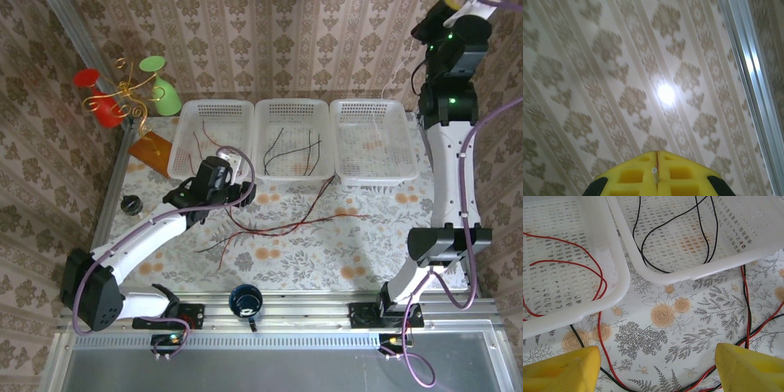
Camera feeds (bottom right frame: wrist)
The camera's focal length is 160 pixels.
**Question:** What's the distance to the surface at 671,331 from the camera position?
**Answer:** 27.2 centimetres

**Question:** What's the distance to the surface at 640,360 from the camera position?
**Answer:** 24.9 centimetres

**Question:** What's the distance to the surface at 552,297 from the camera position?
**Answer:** 26.6 centimetres

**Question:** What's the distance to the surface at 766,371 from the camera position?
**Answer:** 7.2 centimetres

